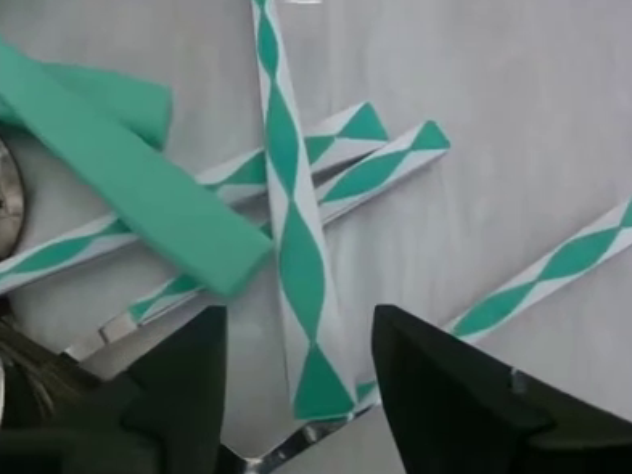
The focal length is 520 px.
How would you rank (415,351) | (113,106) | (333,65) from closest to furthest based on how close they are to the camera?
(415,351) → (113,106) → (333,65)

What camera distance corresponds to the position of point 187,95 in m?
0.153

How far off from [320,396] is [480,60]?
115 mm

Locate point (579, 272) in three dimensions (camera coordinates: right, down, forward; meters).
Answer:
(0.069, 0.009, 0.148)

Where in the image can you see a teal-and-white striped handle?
(283, 185)

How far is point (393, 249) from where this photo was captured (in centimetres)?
14.6

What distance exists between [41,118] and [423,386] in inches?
4.31

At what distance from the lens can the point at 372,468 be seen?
128 millimetres

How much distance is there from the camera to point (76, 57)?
0.500 ft

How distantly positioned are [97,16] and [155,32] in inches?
0.78

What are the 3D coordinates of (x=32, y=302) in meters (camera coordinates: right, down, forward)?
(-0.075, 0.017, 0.129)

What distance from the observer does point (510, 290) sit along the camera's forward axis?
0.145 meters

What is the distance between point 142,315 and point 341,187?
0.204 feet

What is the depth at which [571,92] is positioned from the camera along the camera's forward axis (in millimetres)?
168

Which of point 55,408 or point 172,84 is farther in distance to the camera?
point 172,84

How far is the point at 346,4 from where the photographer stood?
0.169 m

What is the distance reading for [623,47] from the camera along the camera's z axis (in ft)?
0.576

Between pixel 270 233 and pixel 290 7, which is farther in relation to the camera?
pixel 290 7
